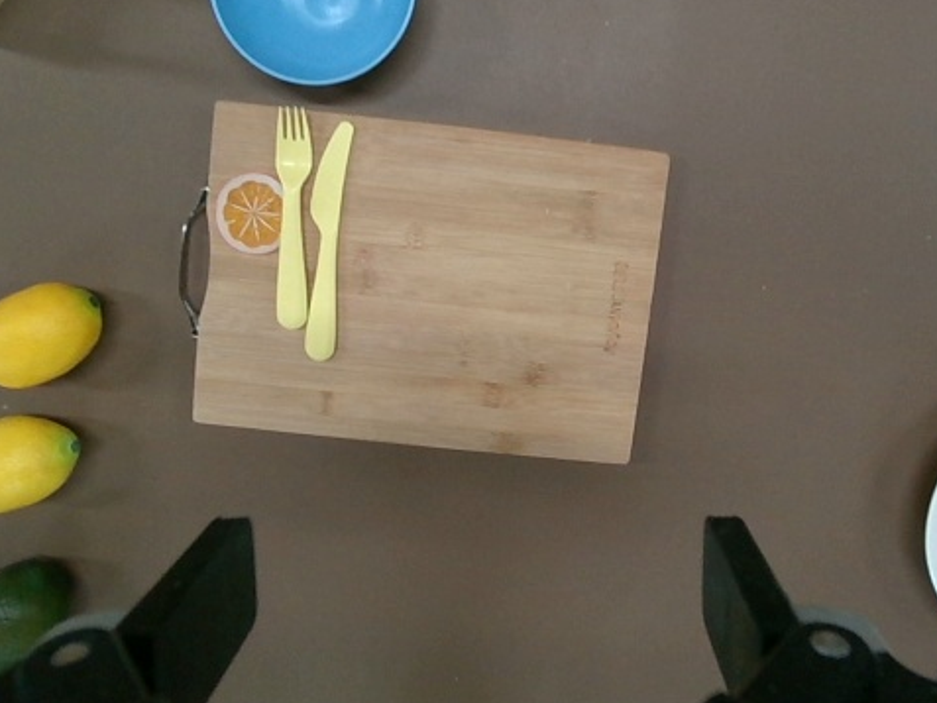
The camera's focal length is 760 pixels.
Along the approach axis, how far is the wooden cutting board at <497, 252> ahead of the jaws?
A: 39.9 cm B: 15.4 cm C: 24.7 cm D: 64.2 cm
A: 39.9 cm
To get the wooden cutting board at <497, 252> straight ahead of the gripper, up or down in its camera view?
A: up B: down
A: up
